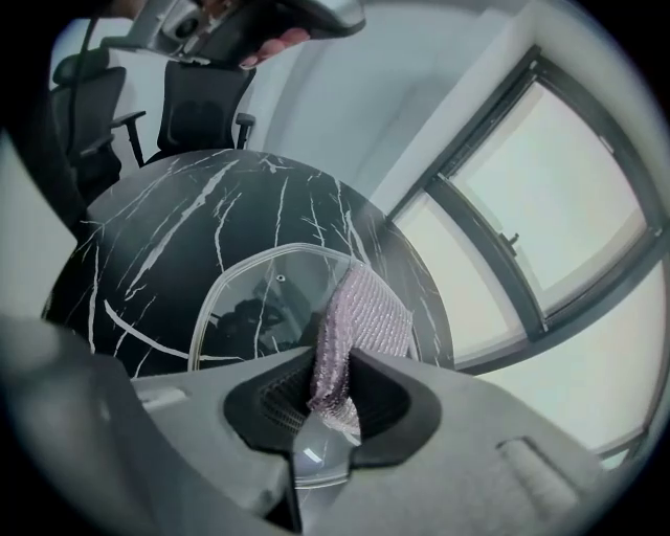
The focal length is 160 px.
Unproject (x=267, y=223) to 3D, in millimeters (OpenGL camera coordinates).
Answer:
(-115, 75, -245)

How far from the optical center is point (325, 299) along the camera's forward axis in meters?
0.214

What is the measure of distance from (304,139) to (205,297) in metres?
0.842

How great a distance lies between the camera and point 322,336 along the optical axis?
0.100 meters

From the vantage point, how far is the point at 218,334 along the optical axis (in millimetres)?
130

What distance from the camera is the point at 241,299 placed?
0.161 metres

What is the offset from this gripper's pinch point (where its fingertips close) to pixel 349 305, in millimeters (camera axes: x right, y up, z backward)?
(16, 25, -10)

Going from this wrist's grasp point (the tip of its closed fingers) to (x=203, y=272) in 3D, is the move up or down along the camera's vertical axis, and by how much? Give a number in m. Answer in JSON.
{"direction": "up", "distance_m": 0.048}

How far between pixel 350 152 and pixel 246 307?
617 millimetres

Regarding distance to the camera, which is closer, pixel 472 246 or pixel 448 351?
pixel 448 351

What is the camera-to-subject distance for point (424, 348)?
0.248 meters

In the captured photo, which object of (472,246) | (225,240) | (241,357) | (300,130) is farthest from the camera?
(300,130)

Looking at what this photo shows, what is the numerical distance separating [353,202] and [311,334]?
0.395m

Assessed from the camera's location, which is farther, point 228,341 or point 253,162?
point 253,162

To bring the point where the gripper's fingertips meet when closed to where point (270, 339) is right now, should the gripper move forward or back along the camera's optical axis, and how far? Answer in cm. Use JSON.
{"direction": "forward", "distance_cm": 4.6}

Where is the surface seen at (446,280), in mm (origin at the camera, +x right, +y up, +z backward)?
(560, -58, -710)

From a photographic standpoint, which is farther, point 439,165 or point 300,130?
point 300,130

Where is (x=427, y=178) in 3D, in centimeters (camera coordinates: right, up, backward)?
(38.8, 38.5, -56.5)

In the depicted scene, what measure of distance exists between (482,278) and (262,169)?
94.5 centimetres

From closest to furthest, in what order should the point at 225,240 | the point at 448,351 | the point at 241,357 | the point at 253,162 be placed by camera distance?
the point at 241,357 → the point at 225,240 → the point at 448,351 → the point at 253,162

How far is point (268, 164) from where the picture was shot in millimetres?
362

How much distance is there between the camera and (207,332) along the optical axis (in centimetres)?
12.5

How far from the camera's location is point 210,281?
0.504 feet

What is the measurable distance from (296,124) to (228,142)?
445 millimetres

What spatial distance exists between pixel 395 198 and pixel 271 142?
28.77 inches

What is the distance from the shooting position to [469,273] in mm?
621

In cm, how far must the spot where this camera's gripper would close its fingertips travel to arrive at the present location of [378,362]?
4.2
